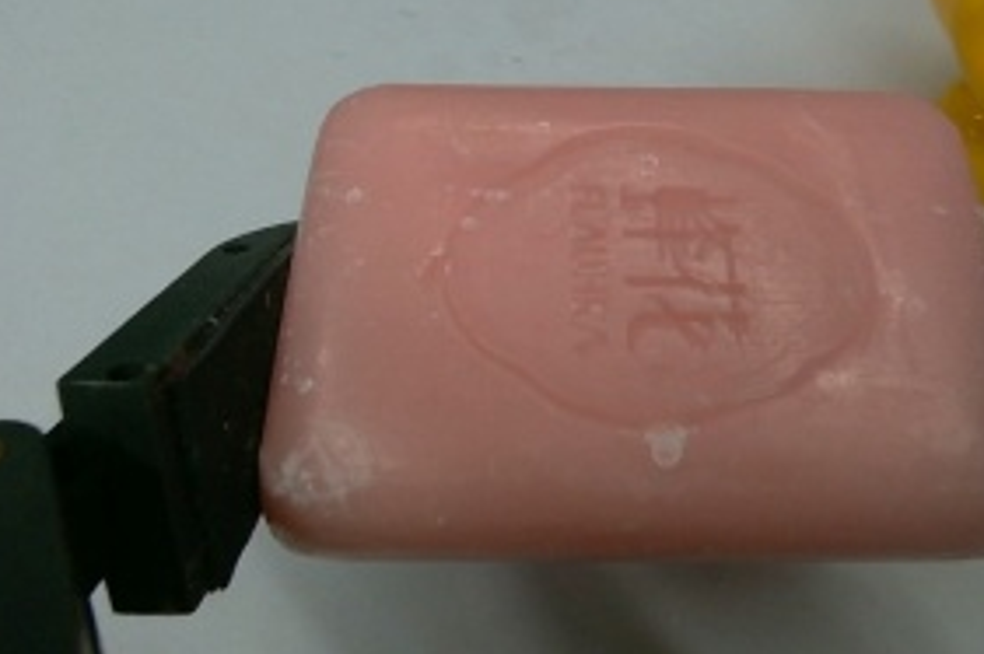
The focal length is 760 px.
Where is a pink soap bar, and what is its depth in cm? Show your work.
Pixel: (649, 347)
Endpoints: (654, 92), (654, 554)
Size in the image = 554 - 92 = 462 px
Real size ~ 4.8 cm
Depth = focal length * real size / size in the image = 760 * 4.8 / 462 = 7.9 cm
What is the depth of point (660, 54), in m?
0.195
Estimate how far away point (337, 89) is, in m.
0.195
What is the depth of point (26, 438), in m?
0.063
